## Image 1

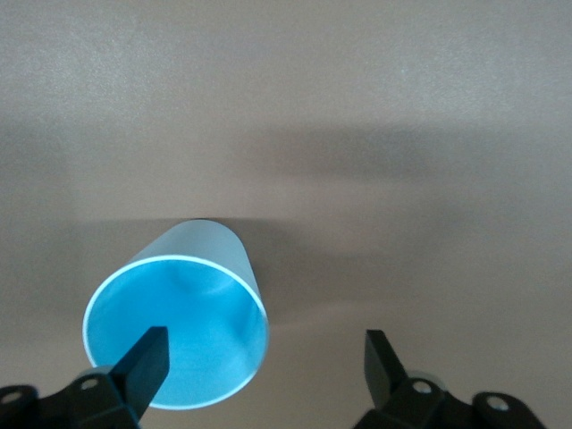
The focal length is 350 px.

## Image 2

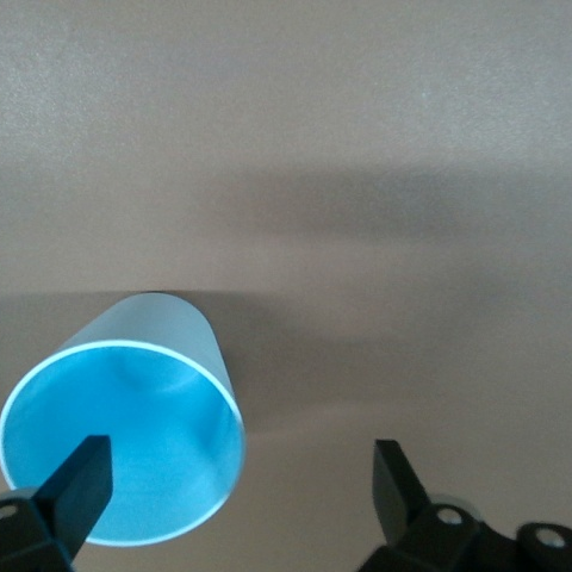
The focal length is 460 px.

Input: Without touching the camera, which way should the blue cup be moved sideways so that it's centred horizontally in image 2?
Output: Right.
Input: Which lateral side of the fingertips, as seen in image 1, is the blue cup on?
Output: Left.
